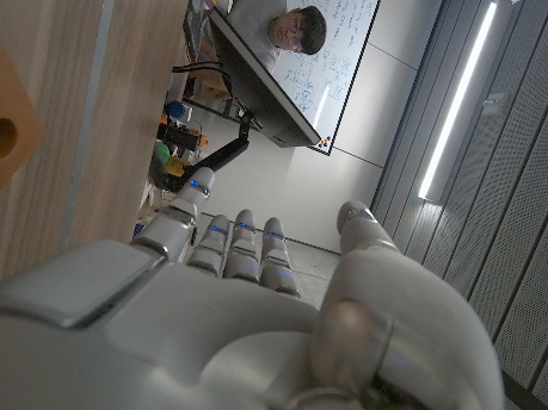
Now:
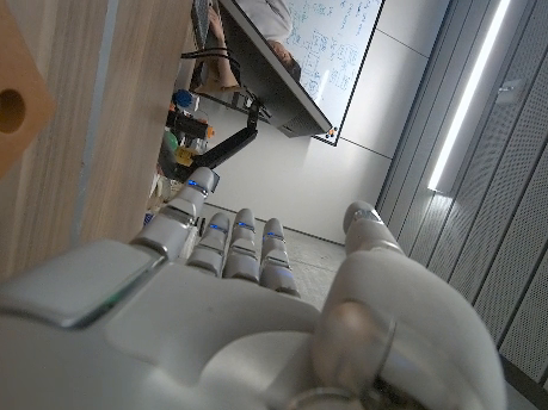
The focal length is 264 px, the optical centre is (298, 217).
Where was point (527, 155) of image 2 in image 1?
[512, 165]
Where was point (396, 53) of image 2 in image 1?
[387, 65]
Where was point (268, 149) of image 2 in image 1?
[260, 159]
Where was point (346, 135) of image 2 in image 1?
[339, 144]
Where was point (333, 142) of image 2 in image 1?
[327, 151]
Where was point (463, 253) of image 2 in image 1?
[453, 260]
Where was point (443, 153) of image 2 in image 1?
[432, 162]
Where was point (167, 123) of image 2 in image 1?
[158, 135]
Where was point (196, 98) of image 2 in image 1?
[189, 108]
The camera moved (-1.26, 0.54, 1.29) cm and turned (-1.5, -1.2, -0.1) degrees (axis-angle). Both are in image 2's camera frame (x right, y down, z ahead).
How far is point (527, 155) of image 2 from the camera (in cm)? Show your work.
In image 1: (512, 165)
Lens distortion: small
With the camera's turn undone = (512, 165) rotated by (1.5, 1.2, 0.1) degrees = (523, 157)
Disparity in x = 523 - 527 = -4 px, too small to triangulate
Depth by eye ≈ 136.8 cm
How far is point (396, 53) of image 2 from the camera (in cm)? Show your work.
In image 1: (387, 65)
Lens distortion: small, but non-square pixels can throw off triangulation
Depth by eye ≈ 222.6 cm
